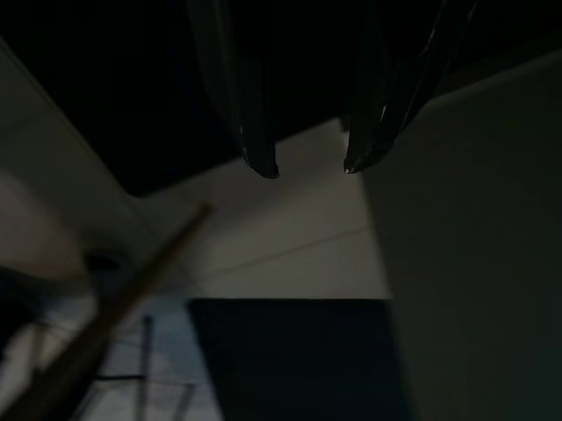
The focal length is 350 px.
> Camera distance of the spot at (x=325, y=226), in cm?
Close to 84.8 cm.
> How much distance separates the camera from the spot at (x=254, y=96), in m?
Its depth is about 0.074 m.
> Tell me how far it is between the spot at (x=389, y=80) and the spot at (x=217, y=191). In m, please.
I get 0.785 m.
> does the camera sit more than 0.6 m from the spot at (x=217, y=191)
Yep
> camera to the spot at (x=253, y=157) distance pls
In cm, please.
The camera is 9.7 cm from the spot at (x=253, y=157).
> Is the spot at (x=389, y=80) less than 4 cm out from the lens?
Nope
